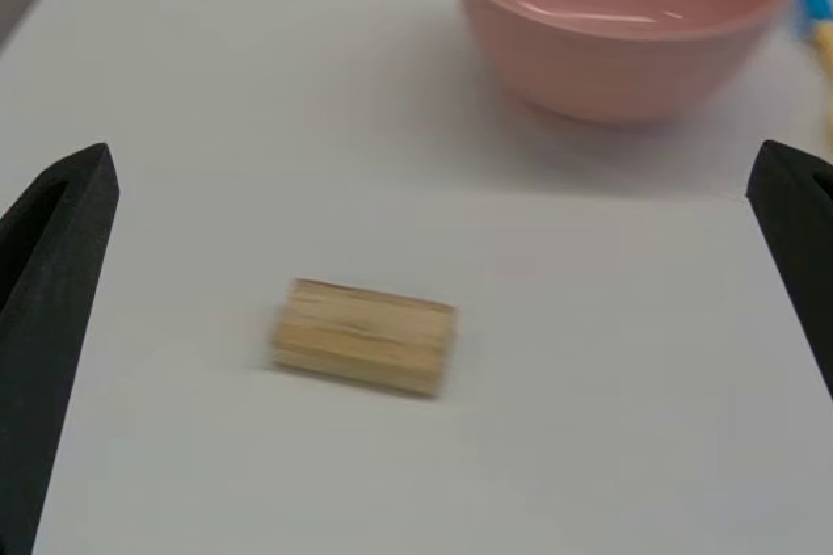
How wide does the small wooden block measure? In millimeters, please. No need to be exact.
Around 33 mm.
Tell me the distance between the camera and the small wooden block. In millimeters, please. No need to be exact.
Around 296 mm.
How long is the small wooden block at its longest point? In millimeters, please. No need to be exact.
Around 60 mm.
